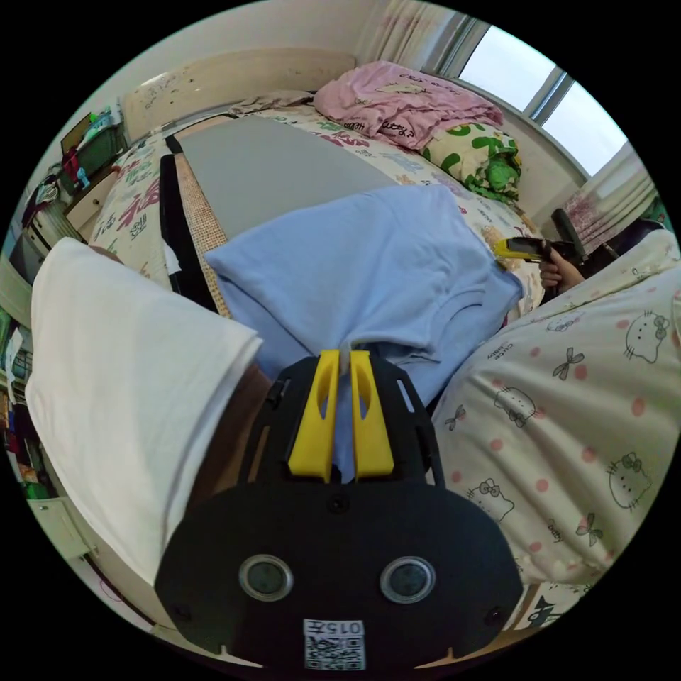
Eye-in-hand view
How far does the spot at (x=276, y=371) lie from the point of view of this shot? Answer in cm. 27.5 centimeters
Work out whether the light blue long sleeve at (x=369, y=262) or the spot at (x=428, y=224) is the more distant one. the spot at (x=428, y=224)
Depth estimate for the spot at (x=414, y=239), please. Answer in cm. 39.0 centimeters
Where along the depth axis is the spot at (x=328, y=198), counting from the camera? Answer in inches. 15.4 inches
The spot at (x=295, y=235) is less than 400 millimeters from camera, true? yes
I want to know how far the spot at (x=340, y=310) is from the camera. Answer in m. 0.303 meters
